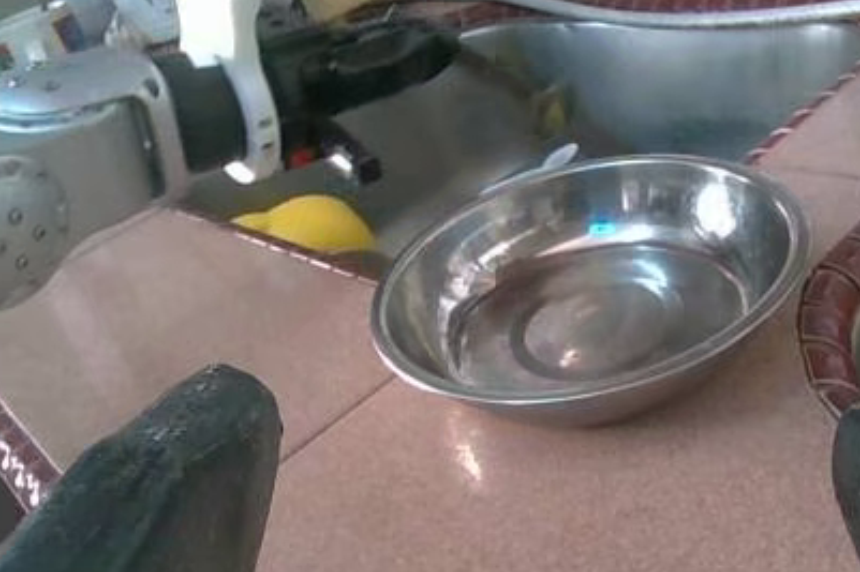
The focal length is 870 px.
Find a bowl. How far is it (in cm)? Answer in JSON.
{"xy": [584, 290], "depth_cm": 32.7}
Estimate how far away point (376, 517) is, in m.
0.262
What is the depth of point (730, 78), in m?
0.573
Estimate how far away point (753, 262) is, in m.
0.288
